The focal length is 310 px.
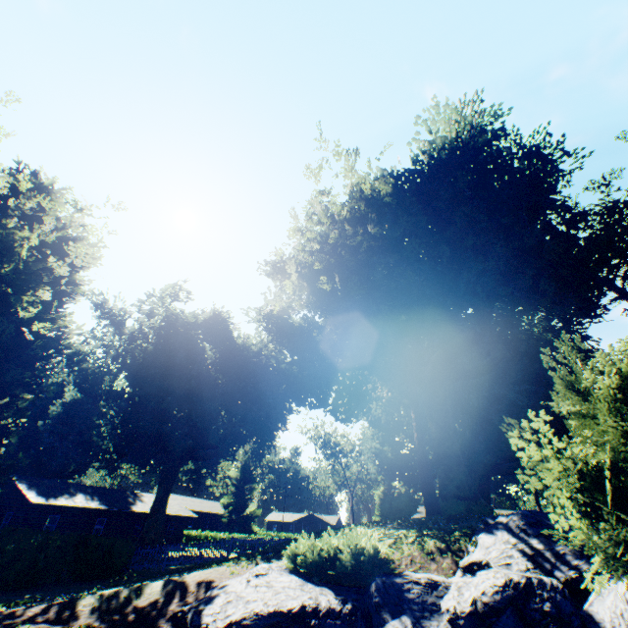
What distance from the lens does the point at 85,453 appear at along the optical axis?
31.9 m

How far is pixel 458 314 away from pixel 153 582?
2126 centimetres

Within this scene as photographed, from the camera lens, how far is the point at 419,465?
18.8 m

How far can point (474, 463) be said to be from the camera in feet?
118

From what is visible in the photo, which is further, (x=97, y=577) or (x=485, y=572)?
(x=97, y=577)

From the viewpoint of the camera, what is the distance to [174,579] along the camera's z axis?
9320 millimetres

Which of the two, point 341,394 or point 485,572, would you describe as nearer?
point 485,572

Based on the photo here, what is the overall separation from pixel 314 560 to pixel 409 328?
17380 mm

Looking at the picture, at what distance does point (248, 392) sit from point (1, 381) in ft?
65.0

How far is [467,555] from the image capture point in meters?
7.95

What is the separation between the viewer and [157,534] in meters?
32.5

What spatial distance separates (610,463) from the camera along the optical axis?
366 cm

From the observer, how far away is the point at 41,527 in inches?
1158

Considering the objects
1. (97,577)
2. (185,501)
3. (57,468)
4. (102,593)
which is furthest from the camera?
(185,501)

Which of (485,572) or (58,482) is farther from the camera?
(58,482)

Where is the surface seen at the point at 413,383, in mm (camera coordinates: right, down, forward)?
(6800, 4723, 21438)

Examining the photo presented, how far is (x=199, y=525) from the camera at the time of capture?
5544 centimetres

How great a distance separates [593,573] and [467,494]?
53.1 feet

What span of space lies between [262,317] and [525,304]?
22960 mm

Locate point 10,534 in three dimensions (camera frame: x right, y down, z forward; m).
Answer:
(-21.04, 15.26, 21.75)

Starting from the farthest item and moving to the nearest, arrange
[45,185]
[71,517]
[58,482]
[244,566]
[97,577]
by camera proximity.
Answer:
1. [58,482]
2. [71,517]
3. [45,185]
4. [97,577]
5. [244,566]

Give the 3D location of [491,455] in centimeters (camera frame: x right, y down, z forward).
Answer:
(1962, 1571, 3478)

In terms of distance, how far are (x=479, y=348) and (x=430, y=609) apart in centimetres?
2722
